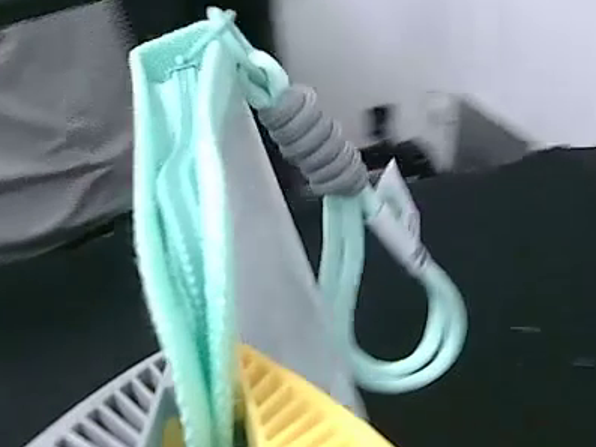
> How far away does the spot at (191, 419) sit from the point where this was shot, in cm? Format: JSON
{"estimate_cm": 10.1}
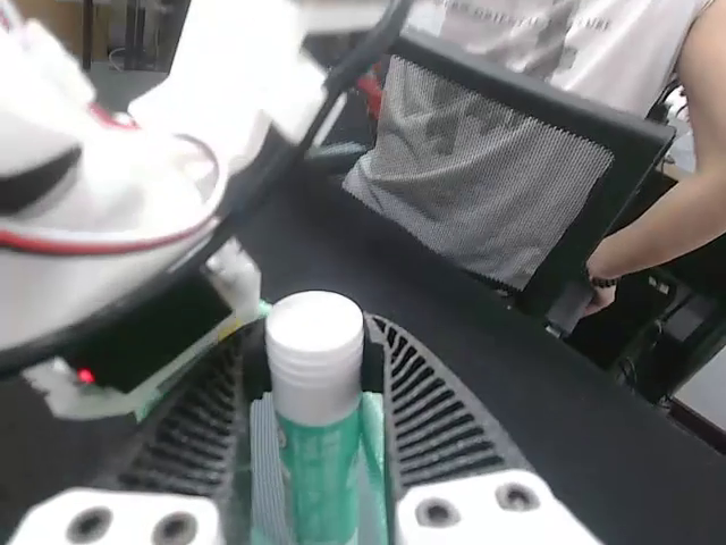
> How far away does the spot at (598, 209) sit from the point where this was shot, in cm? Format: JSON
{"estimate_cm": 56.7}
